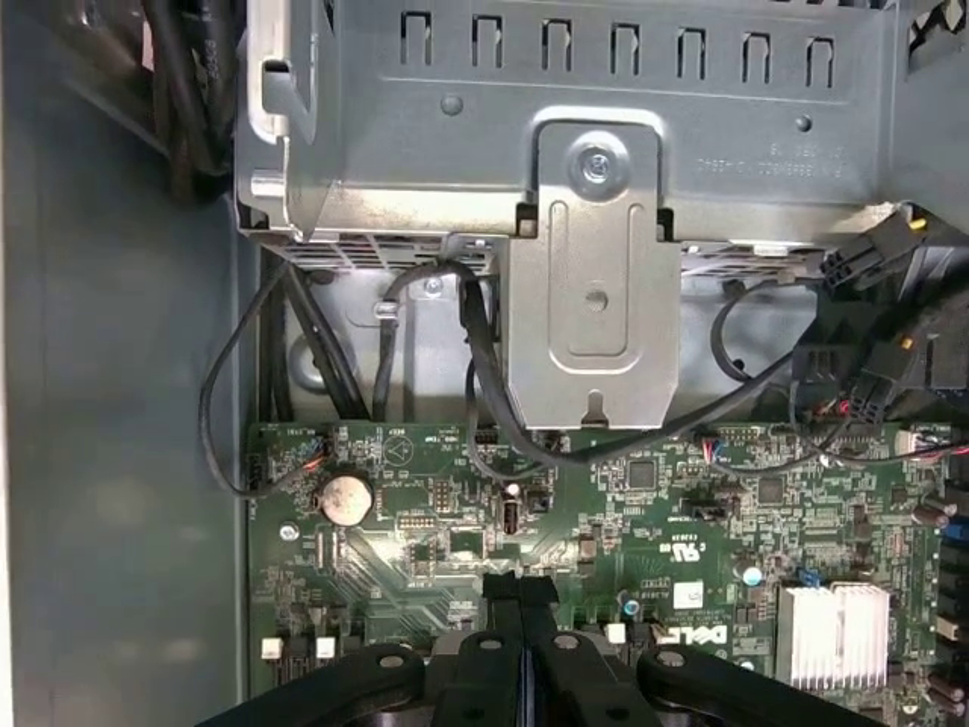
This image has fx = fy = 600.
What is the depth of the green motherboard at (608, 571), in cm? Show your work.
Actual size: about 30.4 cm
Endpoints: (250, 554), (934, 588)
Size in the image = sqrt((934 - 250)^2 + (588 - 554)^2) = 685 px
Distance from the camera = focal length * actual size / size in the image = 600 * 30.4 / 685 = 26.6 cm
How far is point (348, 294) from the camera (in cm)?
26.0
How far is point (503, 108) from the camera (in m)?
0.163
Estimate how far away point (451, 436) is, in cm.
25.0
